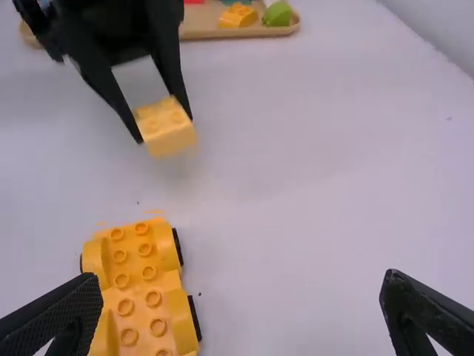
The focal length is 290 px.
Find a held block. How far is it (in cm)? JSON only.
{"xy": [165, 127], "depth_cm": 18.5}
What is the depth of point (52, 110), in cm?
29.6
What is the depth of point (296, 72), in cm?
37.1
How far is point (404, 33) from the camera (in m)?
0.467
